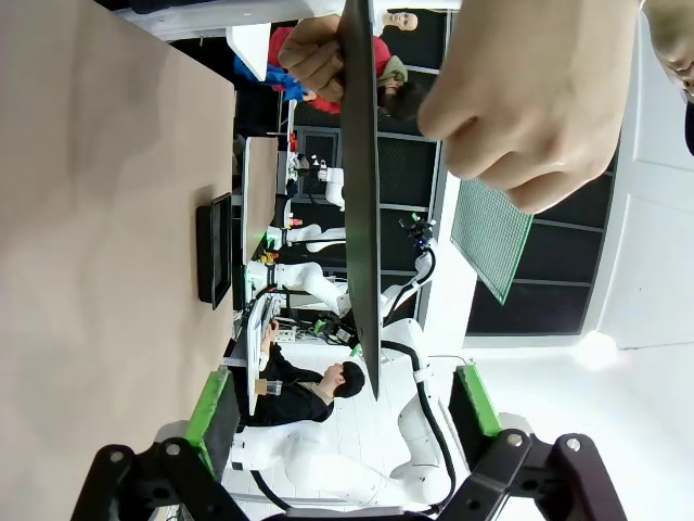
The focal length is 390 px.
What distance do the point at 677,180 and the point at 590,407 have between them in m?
3.13

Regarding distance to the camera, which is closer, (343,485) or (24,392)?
(24,392)

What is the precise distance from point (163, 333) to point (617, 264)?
6.16 m

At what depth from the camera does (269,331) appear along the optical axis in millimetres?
2637

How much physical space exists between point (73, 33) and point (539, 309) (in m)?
6.24

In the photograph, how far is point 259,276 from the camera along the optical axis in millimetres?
1941

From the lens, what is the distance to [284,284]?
1.92m

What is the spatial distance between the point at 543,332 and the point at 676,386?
2412 millimetres

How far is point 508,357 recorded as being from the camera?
17.349 ft

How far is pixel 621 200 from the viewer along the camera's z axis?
476.0 centimetres

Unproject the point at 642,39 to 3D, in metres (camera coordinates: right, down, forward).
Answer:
(4.231, -3.240, 3.752)

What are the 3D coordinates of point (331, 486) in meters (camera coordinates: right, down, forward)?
(-0.035, 0.504, 0.804)

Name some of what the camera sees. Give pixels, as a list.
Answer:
- PCB (489,233)

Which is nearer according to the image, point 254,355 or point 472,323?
point 254,355

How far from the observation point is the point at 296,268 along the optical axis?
1.92 metres

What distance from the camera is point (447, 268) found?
502.6 centimetres

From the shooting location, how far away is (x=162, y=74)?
38.6cm

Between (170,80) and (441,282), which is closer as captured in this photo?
(170,80)
